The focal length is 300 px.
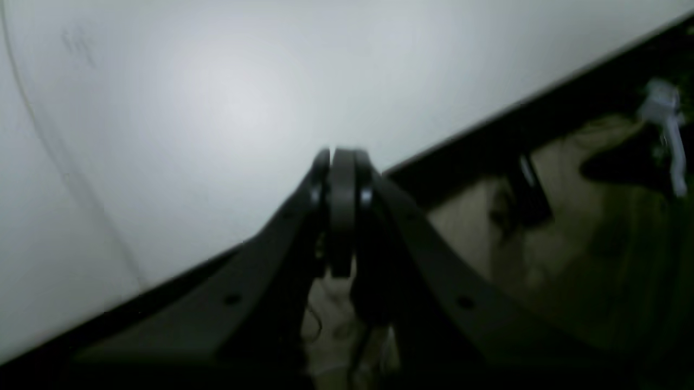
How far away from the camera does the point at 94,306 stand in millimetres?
144

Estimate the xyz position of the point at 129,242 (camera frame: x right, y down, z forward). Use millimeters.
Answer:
(-107, 23, 144)

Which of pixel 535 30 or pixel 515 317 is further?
pixel 535 30

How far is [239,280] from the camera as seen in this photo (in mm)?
62

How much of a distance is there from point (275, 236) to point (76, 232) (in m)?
0.129

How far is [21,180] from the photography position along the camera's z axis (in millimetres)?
136

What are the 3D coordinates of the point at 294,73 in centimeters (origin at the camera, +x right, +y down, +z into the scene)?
(-2.7, -6.3, 15.2)

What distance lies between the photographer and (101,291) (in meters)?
0.144

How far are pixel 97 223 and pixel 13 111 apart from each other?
0.063 meters

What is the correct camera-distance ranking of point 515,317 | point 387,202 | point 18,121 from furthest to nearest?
point 18,121 → point 387,202 → point 515,317

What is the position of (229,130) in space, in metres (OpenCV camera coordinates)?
(-0.059, -0.033, 0.149)

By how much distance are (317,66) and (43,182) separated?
0.142 m

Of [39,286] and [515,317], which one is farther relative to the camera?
[39,286]

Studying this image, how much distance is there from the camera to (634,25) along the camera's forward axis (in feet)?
0.605

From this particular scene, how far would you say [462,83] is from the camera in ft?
0.550

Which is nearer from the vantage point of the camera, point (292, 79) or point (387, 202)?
point (387, 202)

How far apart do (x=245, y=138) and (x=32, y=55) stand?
0.330 ft

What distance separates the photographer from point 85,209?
140mm

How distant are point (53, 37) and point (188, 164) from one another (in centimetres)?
8.1

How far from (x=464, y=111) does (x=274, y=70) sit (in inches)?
4.20

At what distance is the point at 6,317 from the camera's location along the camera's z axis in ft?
0.452

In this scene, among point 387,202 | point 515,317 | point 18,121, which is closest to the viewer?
point 515,317

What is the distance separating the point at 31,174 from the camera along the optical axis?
136mm
